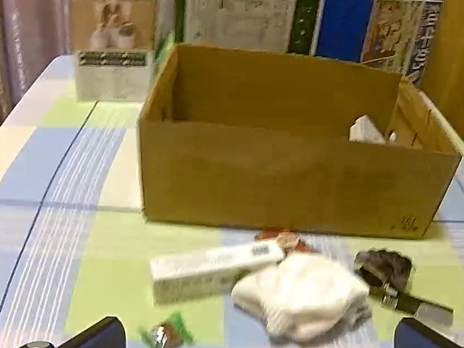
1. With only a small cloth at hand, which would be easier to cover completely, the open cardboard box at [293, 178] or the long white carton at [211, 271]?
the long white carton
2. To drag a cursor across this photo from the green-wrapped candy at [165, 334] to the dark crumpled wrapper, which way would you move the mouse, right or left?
right
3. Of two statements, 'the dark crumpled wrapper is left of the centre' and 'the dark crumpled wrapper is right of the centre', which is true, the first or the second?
the second
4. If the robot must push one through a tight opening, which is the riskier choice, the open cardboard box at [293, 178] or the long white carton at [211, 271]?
the open cardboard box
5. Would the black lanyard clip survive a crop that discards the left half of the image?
yes
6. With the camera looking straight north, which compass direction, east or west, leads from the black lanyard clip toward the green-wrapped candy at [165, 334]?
west
